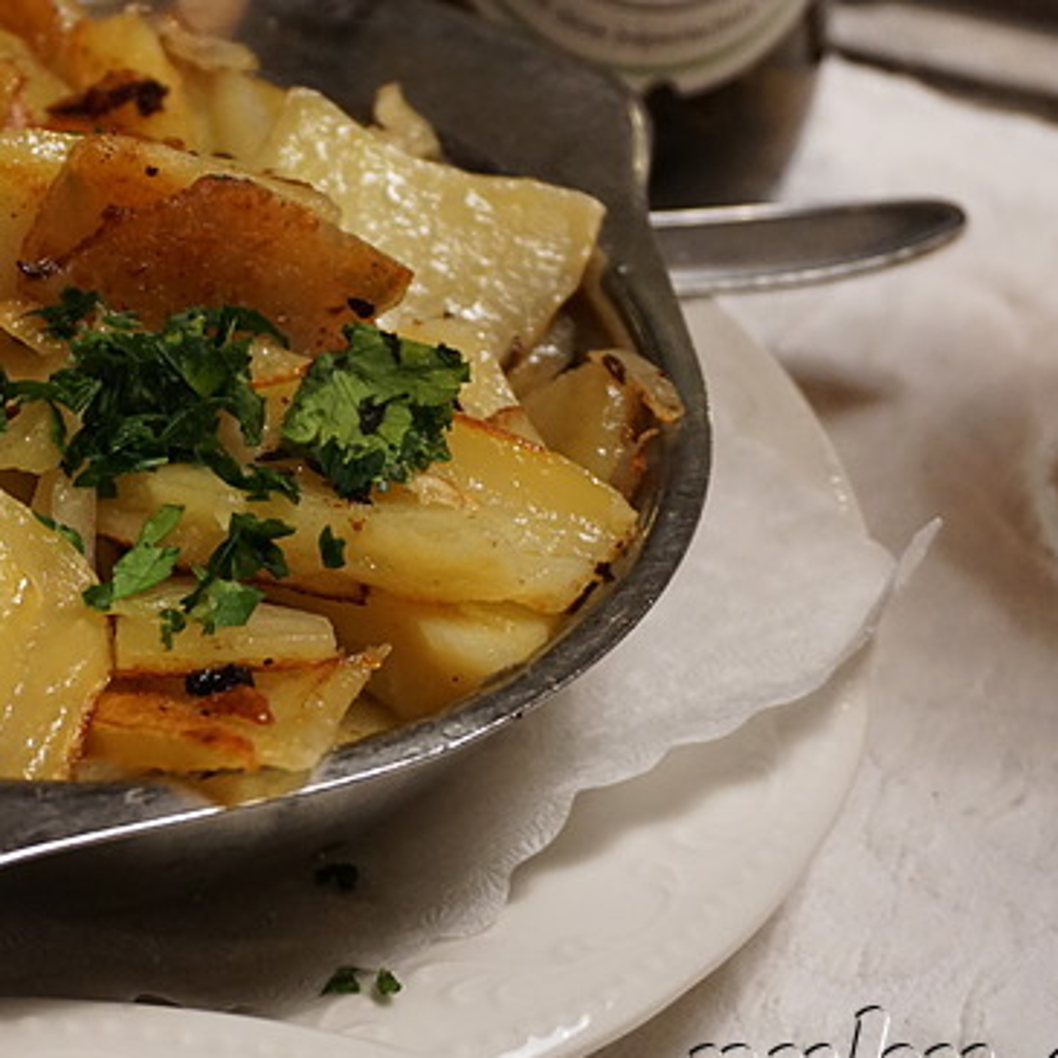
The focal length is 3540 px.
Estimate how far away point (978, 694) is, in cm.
40.9
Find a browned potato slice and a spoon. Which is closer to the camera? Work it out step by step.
Browned potato slice: pixel (415, 526), depth ~ 35.1 cm
Spoon: pixel (679, 239), depth ~ 44.0 cm
Depths: 35.1 < 44.0
Answer: browned potato slice
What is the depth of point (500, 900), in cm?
35.2
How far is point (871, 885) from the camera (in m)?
0.384
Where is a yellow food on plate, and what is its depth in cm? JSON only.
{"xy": [82, 407], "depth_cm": 36.1}
